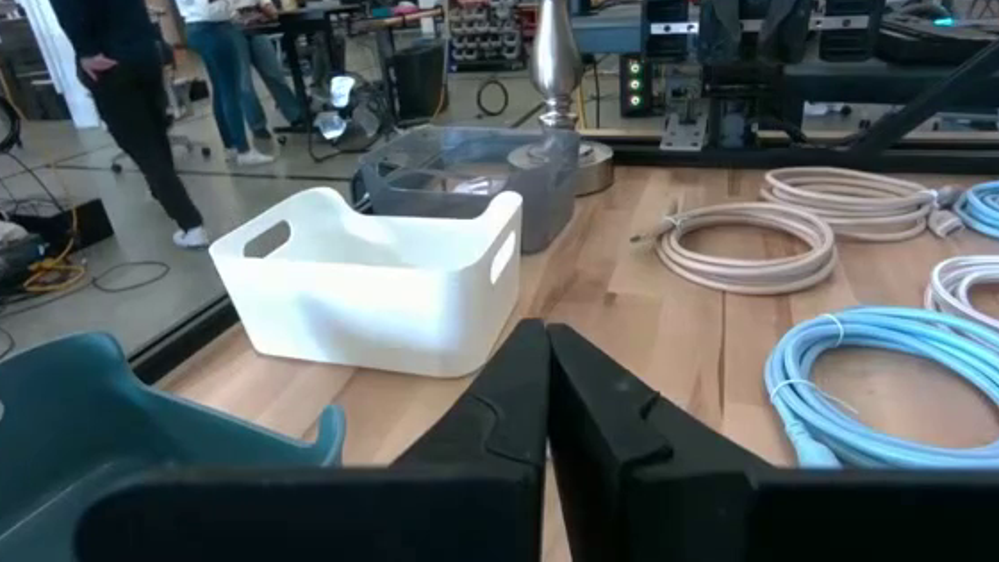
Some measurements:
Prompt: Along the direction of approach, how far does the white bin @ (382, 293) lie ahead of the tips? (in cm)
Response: The white bin @ (382, 293) is 22.7 centimetres ahead.

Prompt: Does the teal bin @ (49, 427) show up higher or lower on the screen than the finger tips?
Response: In the picture, the teal bin @ (49, 427) appears lower than the finger tips.

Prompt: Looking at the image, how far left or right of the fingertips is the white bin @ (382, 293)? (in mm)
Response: 78 millimetres left to line up with the white bin @ (382, 293).

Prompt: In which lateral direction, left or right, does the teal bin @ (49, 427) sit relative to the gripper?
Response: Looks like left.

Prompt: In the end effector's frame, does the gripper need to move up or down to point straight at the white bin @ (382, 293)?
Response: To aim directly at the white bin @ (382, 293), the end effector must shift, in its own frame, down.

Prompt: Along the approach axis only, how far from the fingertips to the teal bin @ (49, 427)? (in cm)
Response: About 14.2 centimetres.

